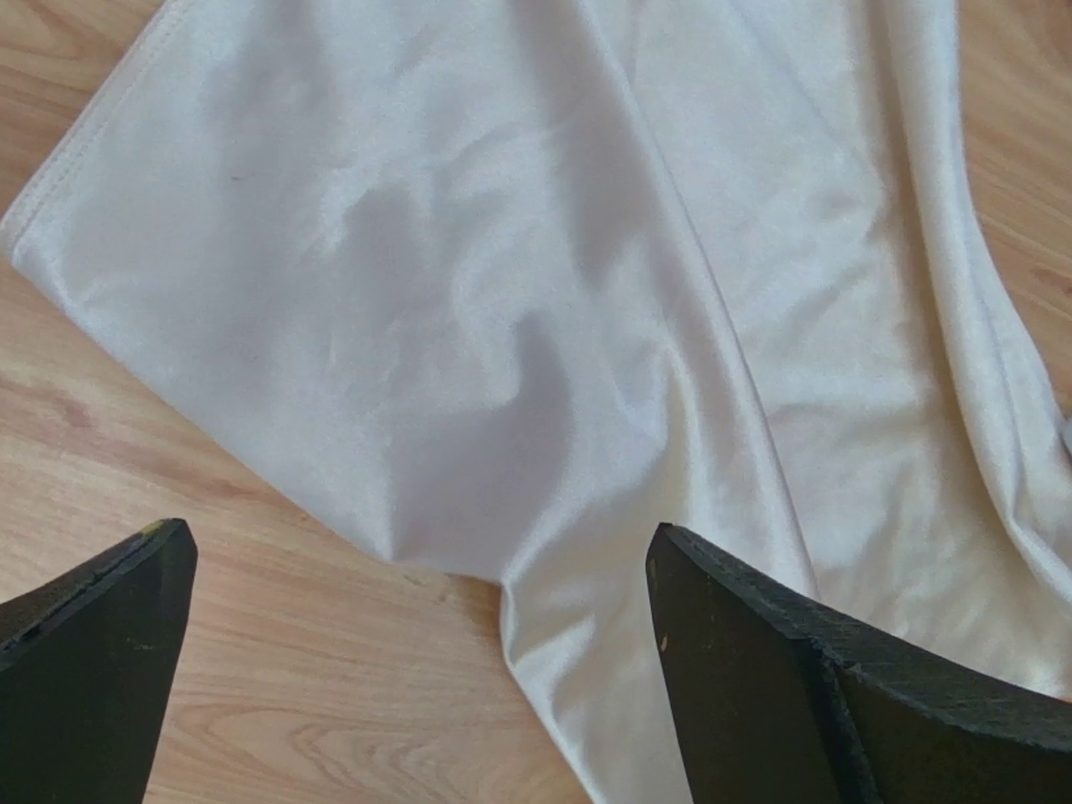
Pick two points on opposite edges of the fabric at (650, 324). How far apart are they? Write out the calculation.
Actual size ≈ 30.0 cm
Opposite edges: (409, 562), (954, 26)
Size in the image = √((954 − 409)² + (562 − 26)²) = 764 px
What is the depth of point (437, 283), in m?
0.303
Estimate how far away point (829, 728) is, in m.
0.083
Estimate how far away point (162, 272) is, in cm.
28.2
